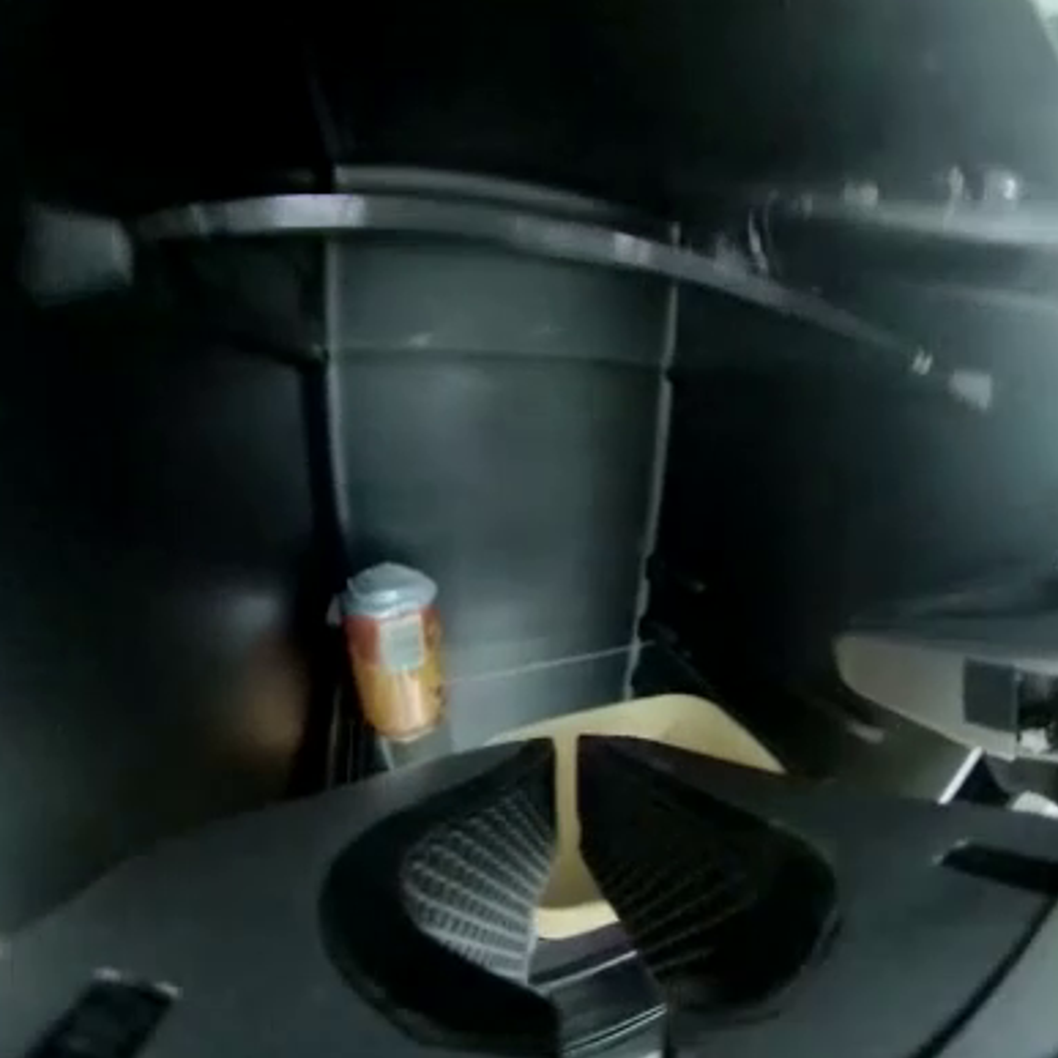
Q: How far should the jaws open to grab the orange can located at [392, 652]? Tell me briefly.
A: For the orange can located at [392, 652], the width is 5.9 centimeters.
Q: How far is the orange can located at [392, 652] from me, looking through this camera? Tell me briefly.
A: The range from the camera to the orange can located at [392, 652] is 24.2 centimeters.
